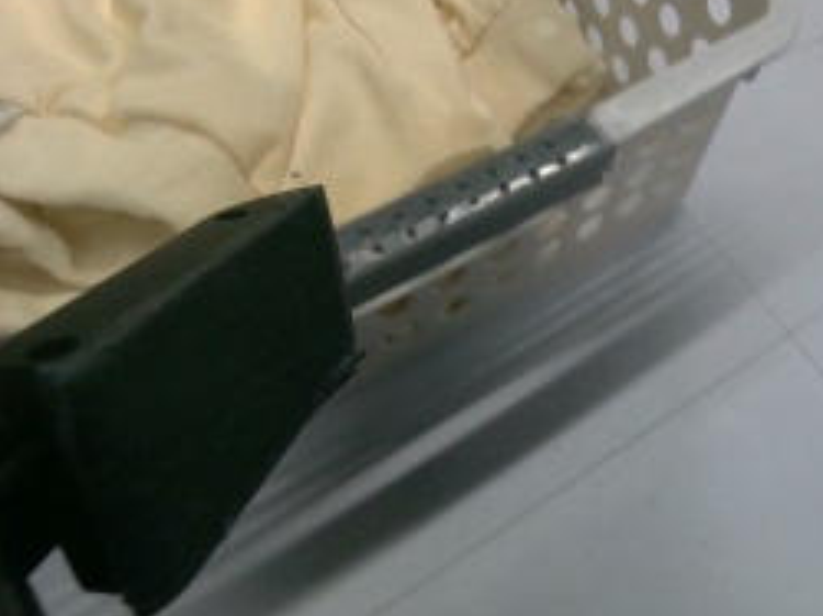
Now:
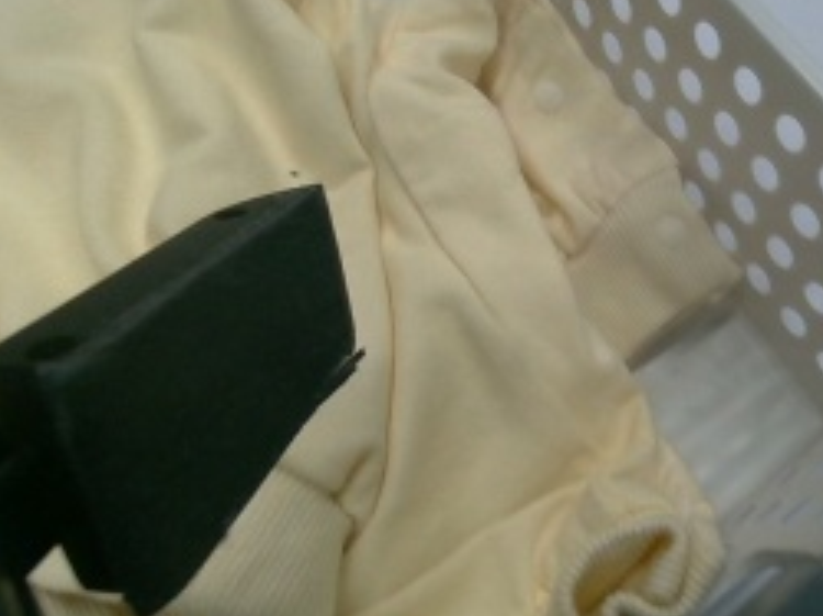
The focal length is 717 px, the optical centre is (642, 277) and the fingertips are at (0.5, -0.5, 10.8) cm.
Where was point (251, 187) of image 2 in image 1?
out of view
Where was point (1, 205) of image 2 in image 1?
out of view
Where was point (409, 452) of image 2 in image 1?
[311, 154]
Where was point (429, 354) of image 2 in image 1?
[333, 87]
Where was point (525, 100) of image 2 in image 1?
out of view
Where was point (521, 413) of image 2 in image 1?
[408, 138]
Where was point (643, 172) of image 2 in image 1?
out of view
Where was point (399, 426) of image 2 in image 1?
[304, 133]
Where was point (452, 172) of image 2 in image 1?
out of view
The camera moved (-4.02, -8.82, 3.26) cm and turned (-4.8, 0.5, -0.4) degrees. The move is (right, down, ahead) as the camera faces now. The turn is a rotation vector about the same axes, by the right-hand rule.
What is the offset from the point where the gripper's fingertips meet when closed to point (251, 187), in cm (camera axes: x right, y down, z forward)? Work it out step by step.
Same point in image 1: out of view, so can't triangulate
Estimated depth ≈ 17.2 cm
Right of the camera = (x - centre x) * depth / focal length = (251 - 642) * 17.2 / 717 = -9.4 cm
Down from the camera = (y - centre y) * depth / focal length = (187 - 277) * 17.2 / 717 = -2.2 cm
Offset = (right, down, depth) - fingertips = (-9.4, -2.2, 17.2) - (0.5, -0.5, 10.8) = (-9.9, -1.7, 6.4) cm
Is that point where the fingertips would close? no
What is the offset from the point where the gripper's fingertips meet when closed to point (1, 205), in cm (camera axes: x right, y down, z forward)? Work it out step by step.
Same point in image 1: out of view, so can't triangulate
Estimated depth ≈ 17.0 cm
Right of the camera ≈ -15.4 cm
Down from the camera ≈ -1.7 cm
Offset = (right, down, depth) - fingertips = (-15.4, -1.7, 17.0) - (0.5, -0.5, 10.8) = (-15.9, -1.2, 6.2) cm
Is that point where the fingertips would close? no
